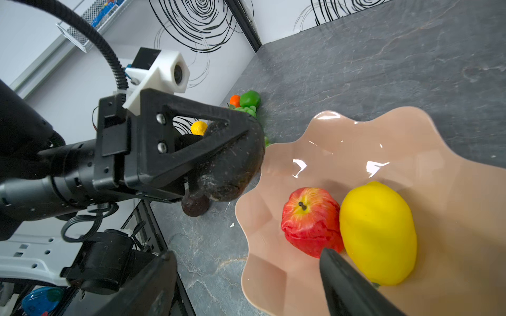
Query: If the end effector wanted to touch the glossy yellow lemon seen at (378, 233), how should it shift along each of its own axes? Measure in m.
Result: In the end effector's own frame, reaching the glossy yellow lemon seen at (378, 233) takes a move of 0.113 meters right, 0.035 meters down and 0.044 meters forward.
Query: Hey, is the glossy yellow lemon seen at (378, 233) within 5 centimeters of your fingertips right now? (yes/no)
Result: No.
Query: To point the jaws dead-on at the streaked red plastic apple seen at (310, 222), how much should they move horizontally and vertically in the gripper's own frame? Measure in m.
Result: In gripper coordinates, pointing the fingers straight at the streaked red plastic apple seen at (310, 222) calls for a shift of 0.067 meters right and 0.051 meters down.
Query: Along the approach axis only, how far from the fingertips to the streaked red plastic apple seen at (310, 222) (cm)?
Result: The streaked red plastic apple seen at (310, 222) lies ahead of the gripper tips, along the gripper axis, by 7.2 centimeters.
